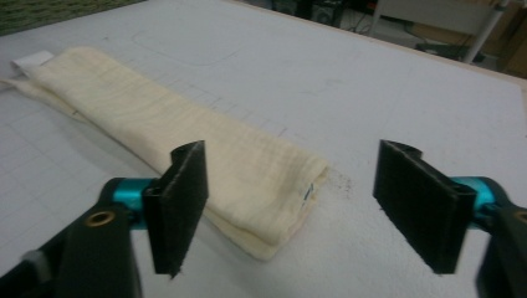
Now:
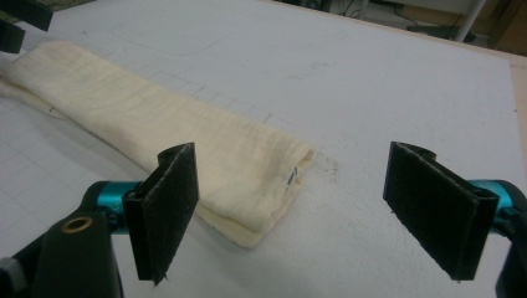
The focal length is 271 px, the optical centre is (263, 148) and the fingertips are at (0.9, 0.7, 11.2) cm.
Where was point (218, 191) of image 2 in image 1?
[235, 203]
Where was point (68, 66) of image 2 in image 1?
[93, 71]
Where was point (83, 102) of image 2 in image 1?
[107, 108]
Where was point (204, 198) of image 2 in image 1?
[221, 207]
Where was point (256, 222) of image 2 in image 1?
[273, 236]
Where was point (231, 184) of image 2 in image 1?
[248, 196]
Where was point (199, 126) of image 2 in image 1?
[217, 137]
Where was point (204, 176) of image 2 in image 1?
[221, 187]
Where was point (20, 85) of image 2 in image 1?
[47, 87]
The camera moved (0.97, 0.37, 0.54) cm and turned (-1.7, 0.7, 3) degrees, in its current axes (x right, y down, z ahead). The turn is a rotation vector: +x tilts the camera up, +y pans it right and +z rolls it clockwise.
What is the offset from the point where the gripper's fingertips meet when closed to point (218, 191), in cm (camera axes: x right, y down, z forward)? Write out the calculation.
Match in image 1: (235, 203)
Lens distortion: small
With the camera's turn undone = (235, 203) rotated by (1.7, -0.7, -3) degrees = (235, 196)
Disparity in x = 235 − 218 = 17 px
Pixels from centre = 235 − 263 = -28 px
Depth = (focal length × move right − pixels from centre × move ahead) / disparity = (271 × 0.97 − (-28) × 0.54) / 17 = (262.87 − (-15.12)) / 17 = 277.99 / 17 = 16.4 cm
Right of the camera = (x − centre x) × depth / focal length = (218 − 263) × 16.4 / 271 = -2.7 cm
Down from the camera = (y − centre y) × depth / focal length = (191 − 148) × 16.4 / 271 = 2.6 cm
From the fingertips = (right, down, depth) − fingertips = (-2.7, 2.6, 16.4) − (0.9, 0.7, 11.2) = (-3.6, 1.9, 5.2) cm
Between the fingers? no
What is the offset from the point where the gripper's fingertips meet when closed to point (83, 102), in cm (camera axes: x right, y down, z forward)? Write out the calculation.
Match in image 1: (107, 108)
Lens distortion: small
With the camera's turn undone = (107, 108) rotated by (1.7, -0.7, -3) degrees = (100, 108)
Disparity in x = 100 − 83 = 17 px
Pixels from centre = 100 − 263 = -163 px
Depth = (focal length × move right − pixels from centre × move ahead) / disparity = (271 × 0.97 − (-163) × 0.54) / 17 = (262.87 − (-88.02)) / 17 = 350.89 / 17 = 20.6 cm
Right of the camera = (x − centre x) × depth / focal length = (83 − 263) × 20.6 / 271 = -13.7 cm
Down from the camera = (y − centre y) × depth / focal length = (102 − 148) × 20.6 / 271 = -3.5 cm
From the fingertips = (right, down, depth) − fingertips = (-13.7, -3.5, 20.6) − (0.9, 0.7, 11.2) = (-14.6, -4.2, 9.4) cm
Between the fingers? no
